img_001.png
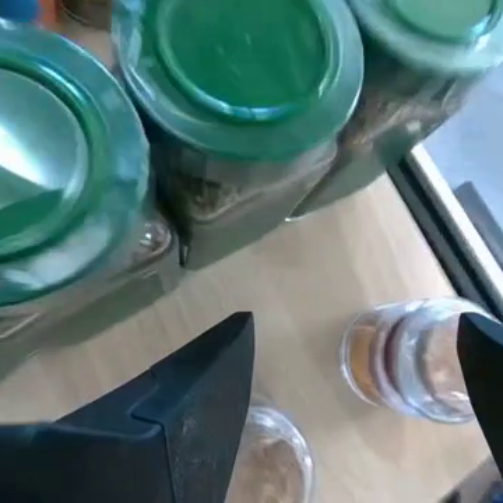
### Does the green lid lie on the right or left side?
Left.

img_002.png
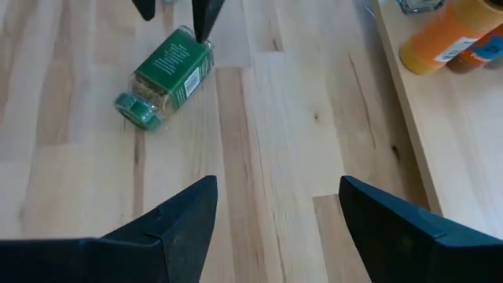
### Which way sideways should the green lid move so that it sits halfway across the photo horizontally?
Right.

